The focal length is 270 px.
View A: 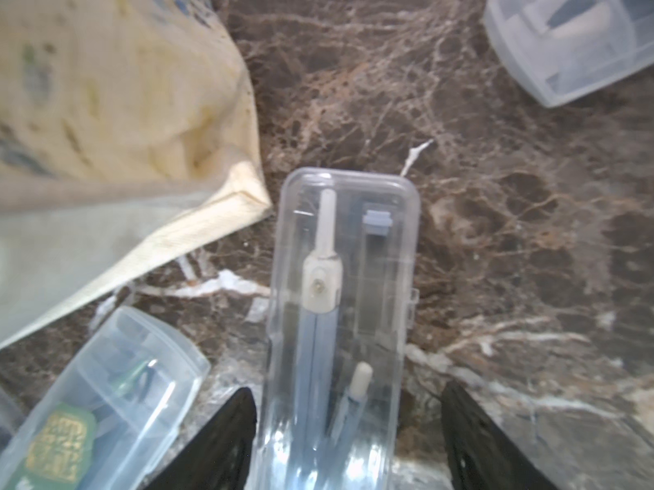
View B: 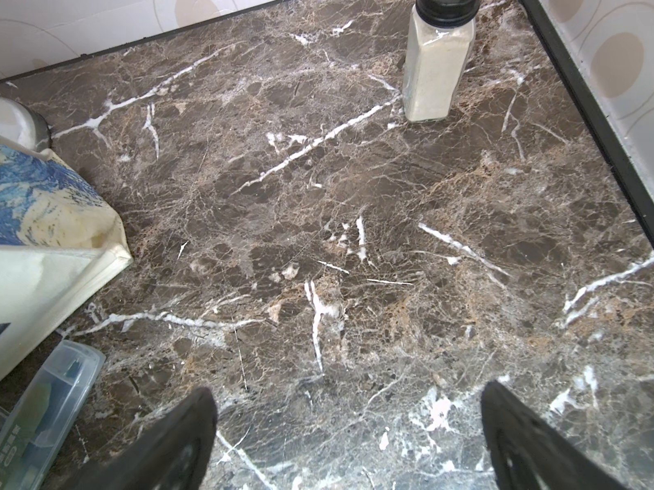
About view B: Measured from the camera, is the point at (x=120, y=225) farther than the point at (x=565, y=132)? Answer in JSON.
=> {"answer": true}
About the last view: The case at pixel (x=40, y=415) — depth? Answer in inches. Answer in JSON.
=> {"answer_in": 9.3}
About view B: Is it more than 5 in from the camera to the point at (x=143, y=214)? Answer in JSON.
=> {"answer": true}
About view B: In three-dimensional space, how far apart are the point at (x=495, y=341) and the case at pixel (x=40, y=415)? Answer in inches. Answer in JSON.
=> {"answer_in": 14.5}
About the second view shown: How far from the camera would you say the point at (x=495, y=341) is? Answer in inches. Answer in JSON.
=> {"answer_in": 8.3}
